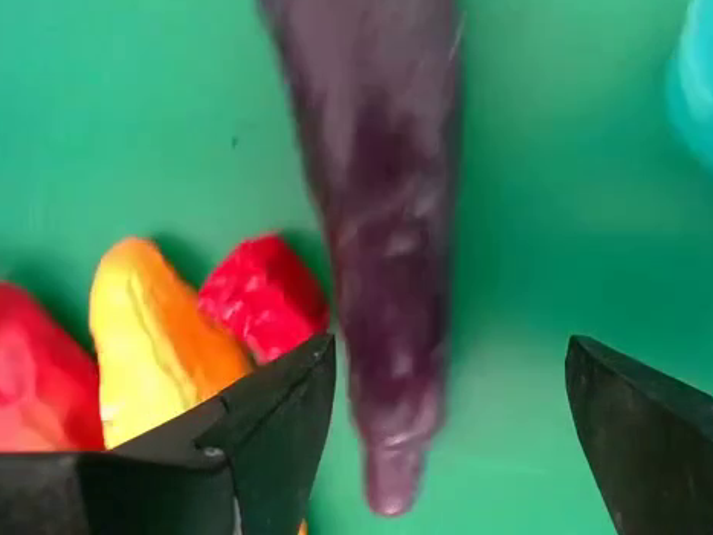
(1) In the camera's image, would moving the loose eggplant straight to the left head it toward the red berry?
Solution: Yes.
(2) Which side of the loose eggplant, left or right as the camera sees it, would you poke so that it slides farther from the red berry?
Solution: Left.
